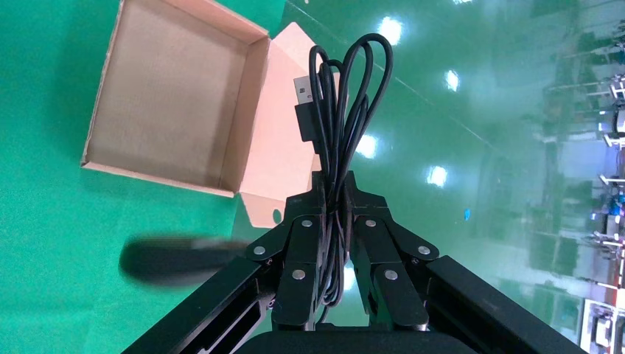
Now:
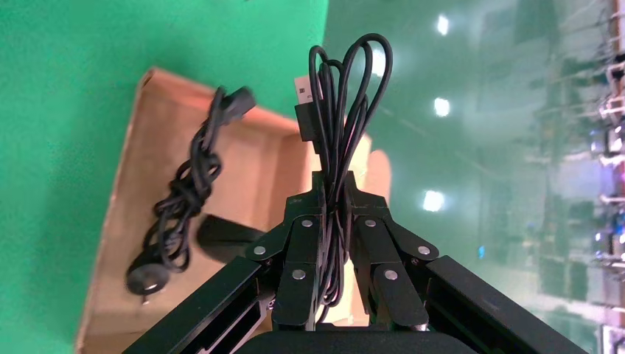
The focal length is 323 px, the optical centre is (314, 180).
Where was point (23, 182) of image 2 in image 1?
[48, 53]
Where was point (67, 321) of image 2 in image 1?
[79, 160]
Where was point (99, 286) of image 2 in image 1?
[102, 138]
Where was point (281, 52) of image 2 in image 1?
out of view
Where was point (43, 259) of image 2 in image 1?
[63, 112]
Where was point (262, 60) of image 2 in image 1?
out of view
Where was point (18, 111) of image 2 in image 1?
out of view
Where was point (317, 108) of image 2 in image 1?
on the gripper
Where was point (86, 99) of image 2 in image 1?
out of view
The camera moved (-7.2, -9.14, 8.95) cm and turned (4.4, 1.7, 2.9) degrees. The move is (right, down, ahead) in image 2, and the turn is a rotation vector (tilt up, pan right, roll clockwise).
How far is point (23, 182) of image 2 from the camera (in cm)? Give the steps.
Same point in image 1: (48, 53)
Lens distortion: small
Corrected for the turn = (48, 53) rotated by (-4.4, -1.7, -2.9) degrees = (33, 92)
Shift in y = 92 - 182 = -90 px
Pixels from centre = 92 - 180 = -88 px
Depth = (focal length · move down - pixels from centre · move ahead) / shift = (323 · (-9.14) - (-88) · 8.95) / (-90) = (-2952.22 - (-787.6)) / (-90) = -2164.62 / (-90) = 24.1 cm
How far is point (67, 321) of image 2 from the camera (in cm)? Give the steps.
Same point in image 1: (79, 160)
Lens distortion: small
Corrected for the turn = (79, 160) rotated by (-4.4, -1.7, -2.9) degrees = (64, 197)
Shift in y = 197 - 321 = -124 px
Pixels from centre = 197 - 180 = 17 px
Depth = (focal length · move down - pixels from centre · move ahead) / shift = (323 · (-9.14) - 17 · 8.95) / (-124) = (-2952.22 - 152.15) / (-124) = -3104.37 / (-124) = 25.0 cm
